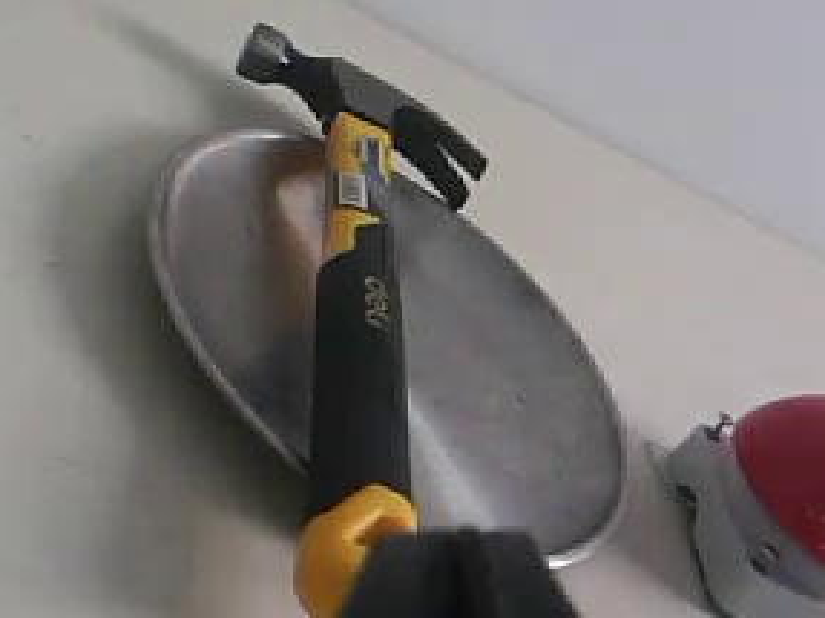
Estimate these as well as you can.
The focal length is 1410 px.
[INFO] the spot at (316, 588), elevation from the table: 1.3 in
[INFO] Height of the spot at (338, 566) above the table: 1.6 in
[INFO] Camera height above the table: 10.7 in
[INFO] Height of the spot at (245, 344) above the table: 0.0 in
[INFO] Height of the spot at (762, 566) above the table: 0.9 in
